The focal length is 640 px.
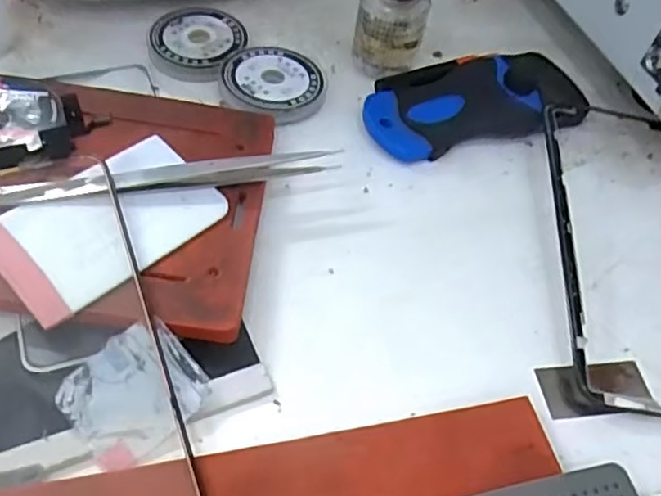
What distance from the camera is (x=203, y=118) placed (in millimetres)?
268

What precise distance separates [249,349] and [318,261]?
4.7 centimetres

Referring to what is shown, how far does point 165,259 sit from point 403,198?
0.339 ft

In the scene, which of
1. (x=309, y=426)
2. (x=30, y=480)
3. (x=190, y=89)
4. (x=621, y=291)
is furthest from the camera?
(x=190, y=89)

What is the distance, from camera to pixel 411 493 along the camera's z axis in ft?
0.632

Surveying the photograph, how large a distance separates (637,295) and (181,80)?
0.212 meters

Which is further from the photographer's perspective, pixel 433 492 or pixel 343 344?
pixel 343 344

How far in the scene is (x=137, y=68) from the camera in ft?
0.960

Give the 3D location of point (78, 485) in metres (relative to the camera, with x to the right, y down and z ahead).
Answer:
(-0.075, 0.070, 0.184)

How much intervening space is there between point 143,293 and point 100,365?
2.7 cm

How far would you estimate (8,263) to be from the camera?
209mm

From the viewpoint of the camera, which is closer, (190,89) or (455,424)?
(455,424)

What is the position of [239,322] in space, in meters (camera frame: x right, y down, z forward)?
(-0.031, 0.026, 0.216)

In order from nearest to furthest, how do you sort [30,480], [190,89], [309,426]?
[30,480]
[309,426]
[190,89]

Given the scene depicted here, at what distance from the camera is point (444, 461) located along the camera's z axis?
0.200 m

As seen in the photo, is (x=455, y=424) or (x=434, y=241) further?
(x=434, y=241)

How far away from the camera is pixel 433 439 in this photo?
0.672ft

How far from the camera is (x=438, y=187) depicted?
10.79 inches

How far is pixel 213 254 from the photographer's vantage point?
22.8 centimetres

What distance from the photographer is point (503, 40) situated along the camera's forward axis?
0.346 meters

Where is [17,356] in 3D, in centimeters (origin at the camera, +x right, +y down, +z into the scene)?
(-10.2, 3.6, 20.3)

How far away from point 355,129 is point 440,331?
0.104m

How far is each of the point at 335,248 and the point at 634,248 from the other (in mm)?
118
